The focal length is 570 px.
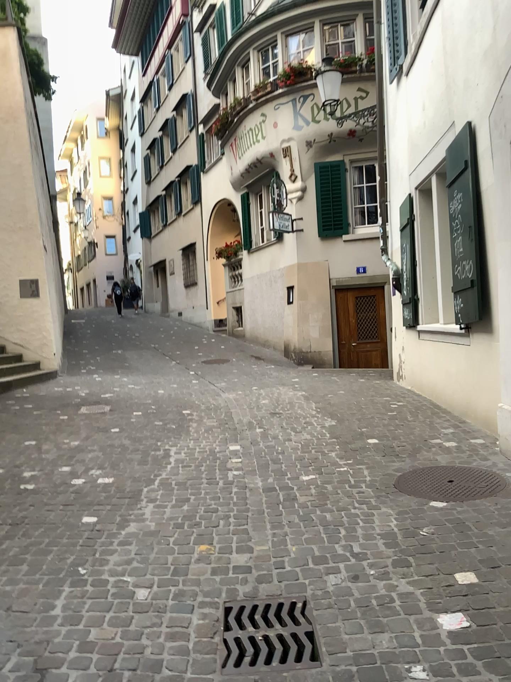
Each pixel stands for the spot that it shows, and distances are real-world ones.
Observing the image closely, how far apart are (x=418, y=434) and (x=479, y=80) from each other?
288cm

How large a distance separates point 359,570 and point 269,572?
1.41 feet

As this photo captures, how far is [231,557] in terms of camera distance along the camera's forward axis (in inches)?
114

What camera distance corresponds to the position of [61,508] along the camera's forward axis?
3.54 meters

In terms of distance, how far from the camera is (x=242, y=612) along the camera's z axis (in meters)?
2.40

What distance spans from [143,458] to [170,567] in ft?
6.20

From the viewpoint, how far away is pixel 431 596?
241 cm

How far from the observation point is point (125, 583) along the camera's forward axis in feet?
8.57

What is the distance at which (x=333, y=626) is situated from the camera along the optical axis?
2.25 metres

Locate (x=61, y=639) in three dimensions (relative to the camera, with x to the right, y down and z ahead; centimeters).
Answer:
(-75, 118, 219)

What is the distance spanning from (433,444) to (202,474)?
6.19ft

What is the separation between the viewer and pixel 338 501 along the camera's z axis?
357 centimetres

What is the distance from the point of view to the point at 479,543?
2.83m

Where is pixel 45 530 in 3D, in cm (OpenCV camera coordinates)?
(-119, 111, 322)

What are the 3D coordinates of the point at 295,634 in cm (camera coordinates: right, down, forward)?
(16, 118, 223)

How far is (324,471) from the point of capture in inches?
163
